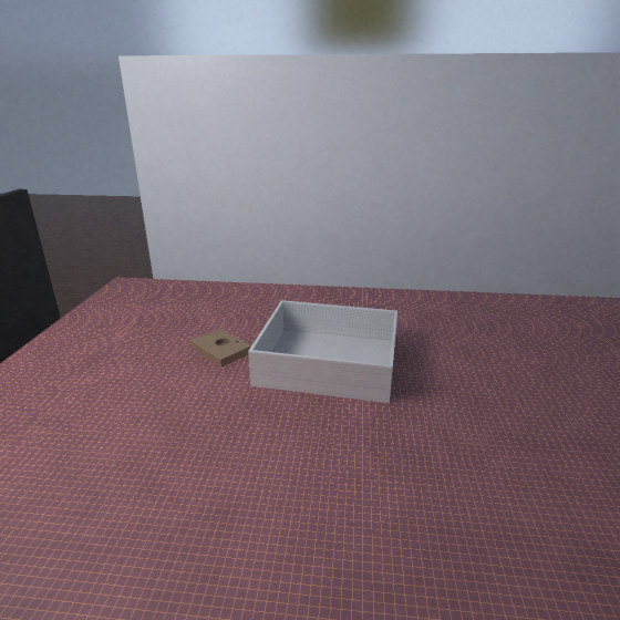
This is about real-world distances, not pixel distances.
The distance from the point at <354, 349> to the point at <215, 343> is 9.1 inches.
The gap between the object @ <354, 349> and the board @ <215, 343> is 1.1 inches.
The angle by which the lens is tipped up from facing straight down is 65 deg.
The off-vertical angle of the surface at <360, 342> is 88 deg.
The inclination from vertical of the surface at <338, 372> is 0 deg.
